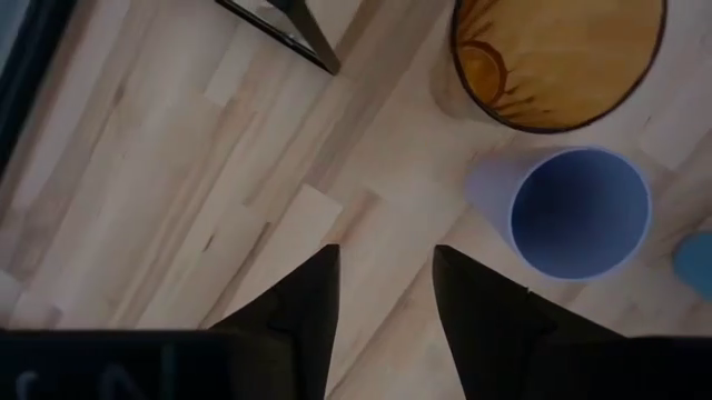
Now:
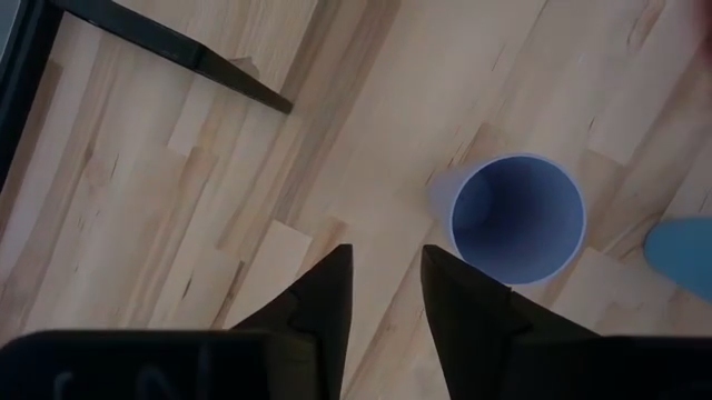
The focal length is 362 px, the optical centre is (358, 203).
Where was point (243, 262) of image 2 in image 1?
[269, 222]
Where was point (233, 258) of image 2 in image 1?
[259, 217]
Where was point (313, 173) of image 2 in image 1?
[352, 140]
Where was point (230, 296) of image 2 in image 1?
[253, 254]
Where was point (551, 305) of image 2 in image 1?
[571, 300]
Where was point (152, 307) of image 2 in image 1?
[172, 258]
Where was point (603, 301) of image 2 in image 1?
[623, 303]
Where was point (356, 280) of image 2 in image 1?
[382, 254]
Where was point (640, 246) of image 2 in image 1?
[670, 254]
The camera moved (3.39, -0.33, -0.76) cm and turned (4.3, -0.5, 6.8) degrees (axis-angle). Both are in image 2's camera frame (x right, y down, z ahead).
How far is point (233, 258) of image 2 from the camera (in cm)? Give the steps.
Same point in image 1: (259, 217)
Lens distortion: small
With the camera's turn undone = (259, 217) rotated by (-4.3, 0.5, -6.8) degrees = (266, 256)
Disparity in x = 266 - 233 = 33 px
Pixels from centre = 266 - 358 = -92 px
Depth = (focal length * move right - pixels from centre * move ahead) / disparity = (362 * 3.39 - (-92) * (-0.76)) / 33 = (1227.18 - 69.92) / 33 = 1157.26 / 33 = 35.1 cm
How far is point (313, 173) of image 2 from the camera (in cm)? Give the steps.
Same point in image 1: (352, 140)
Lens distortion: small
With the camera's turn undone = (352, 140) rotated by (-4.3, 0.5, -6.8) degrees = (349, 169)
Disparity in x = 349 - 313 = 36 px
Pixels from centre = 349 - 358 = -9 px
Depth = (focal length * move right - pixels from centre * move ahead) / disparity = (362 * 3.39 - (-9) * (-0.76)) / 36 = (1227.18 - 6.84) / 36 = 1220.34 / 36 = 33.9 cm
